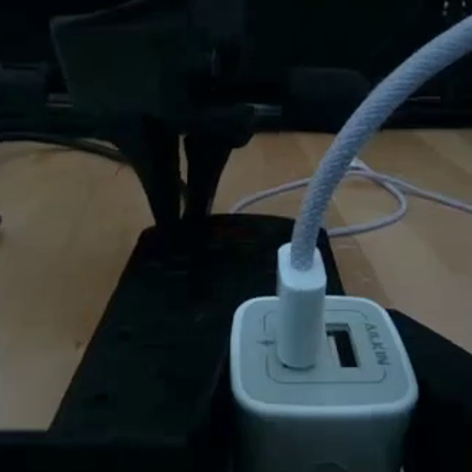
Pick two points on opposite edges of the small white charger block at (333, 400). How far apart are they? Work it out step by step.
Actual span ≈ 2.9 cm
Edge pixels: (236, 400), (415, 400)
Apparent span = 415 - 236 = 179 px
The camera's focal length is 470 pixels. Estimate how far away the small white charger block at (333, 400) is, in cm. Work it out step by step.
Depth = focal length × actual span / apparent span = 470 × 2.9 / 179 = 7.6 cm
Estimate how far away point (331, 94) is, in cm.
21.8
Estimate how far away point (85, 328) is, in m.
0.21
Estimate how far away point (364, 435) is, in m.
0.07
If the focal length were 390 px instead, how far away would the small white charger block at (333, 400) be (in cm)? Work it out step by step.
Depth = focal length × actual span / apparent span = 390 × 2.9 / 179 = 6.3 cm
